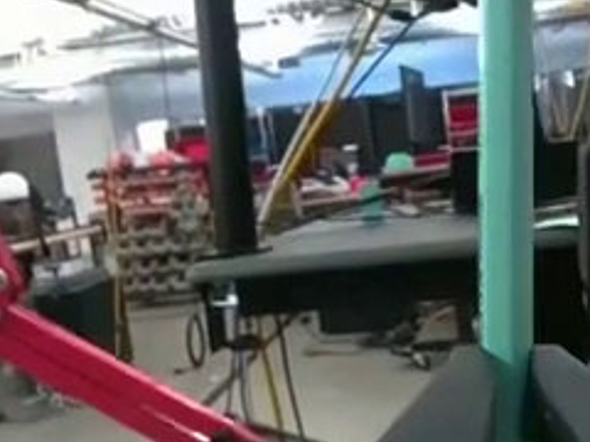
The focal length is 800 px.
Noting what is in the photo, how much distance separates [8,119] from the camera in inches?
179.50

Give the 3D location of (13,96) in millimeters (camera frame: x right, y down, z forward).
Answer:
(-1470, -660, 4601)

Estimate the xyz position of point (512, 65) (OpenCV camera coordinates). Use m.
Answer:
(0.029, -0.020, 0.102)

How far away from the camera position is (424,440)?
0.07 metres

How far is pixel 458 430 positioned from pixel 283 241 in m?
0.89

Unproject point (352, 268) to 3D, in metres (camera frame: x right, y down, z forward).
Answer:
(0.063, 0.050, 0.828)

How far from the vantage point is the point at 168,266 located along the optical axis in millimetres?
4511

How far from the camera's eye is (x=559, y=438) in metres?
0.08

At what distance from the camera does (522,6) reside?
0.10 metres

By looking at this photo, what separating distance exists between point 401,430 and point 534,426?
19mm

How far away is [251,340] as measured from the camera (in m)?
0.93

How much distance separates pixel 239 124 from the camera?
0.92 meters

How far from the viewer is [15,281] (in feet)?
1.18

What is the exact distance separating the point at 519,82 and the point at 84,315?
377.2cm

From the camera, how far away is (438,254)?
0.80 meters

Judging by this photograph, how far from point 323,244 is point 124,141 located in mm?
3958
